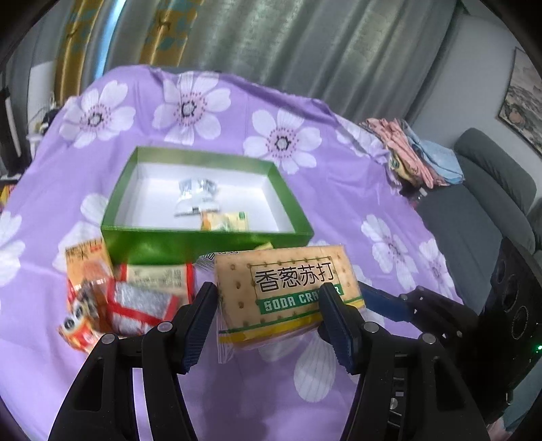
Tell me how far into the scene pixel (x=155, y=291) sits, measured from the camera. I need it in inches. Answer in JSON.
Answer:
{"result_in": 7.5}
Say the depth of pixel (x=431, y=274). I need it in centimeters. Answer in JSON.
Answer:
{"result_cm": 51.2}
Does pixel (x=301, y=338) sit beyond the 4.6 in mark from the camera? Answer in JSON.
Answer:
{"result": true}
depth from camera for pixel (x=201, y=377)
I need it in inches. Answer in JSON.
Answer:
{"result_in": 6.4}
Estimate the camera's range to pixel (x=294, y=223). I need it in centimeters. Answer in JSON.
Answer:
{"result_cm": 32.4}
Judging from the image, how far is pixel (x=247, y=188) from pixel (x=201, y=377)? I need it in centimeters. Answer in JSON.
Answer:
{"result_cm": 35.3}
